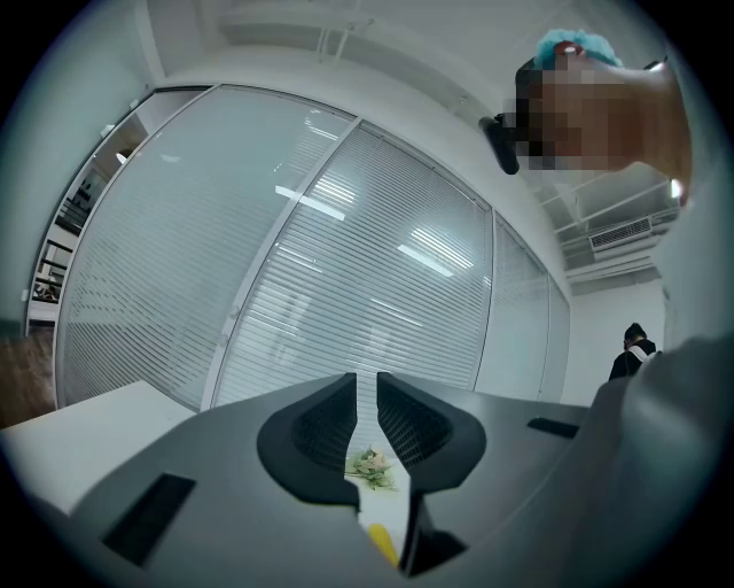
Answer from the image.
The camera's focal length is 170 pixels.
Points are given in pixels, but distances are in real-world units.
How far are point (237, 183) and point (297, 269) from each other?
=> approximately 43.3 centimetres
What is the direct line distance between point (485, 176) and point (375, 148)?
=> approximately 97.0 centimetres
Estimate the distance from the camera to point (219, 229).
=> approximately 46.9 centimetres
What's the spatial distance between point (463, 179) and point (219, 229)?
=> approximately 136.4 centimetres
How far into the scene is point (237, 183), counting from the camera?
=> approximately 50.6 centimetres
